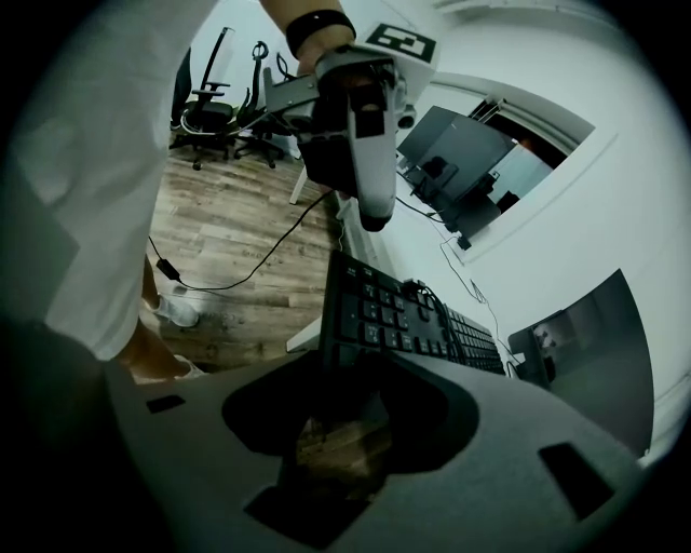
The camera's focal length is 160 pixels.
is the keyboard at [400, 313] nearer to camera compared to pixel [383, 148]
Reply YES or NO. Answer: NO
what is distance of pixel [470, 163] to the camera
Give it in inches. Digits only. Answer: 19.1
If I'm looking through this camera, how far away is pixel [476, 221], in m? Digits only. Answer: 0.602
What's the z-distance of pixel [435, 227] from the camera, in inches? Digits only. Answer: 23.6
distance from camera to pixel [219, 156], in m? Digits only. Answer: 1.151
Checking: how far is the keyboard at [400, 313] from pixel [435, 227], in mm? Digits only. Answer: 605
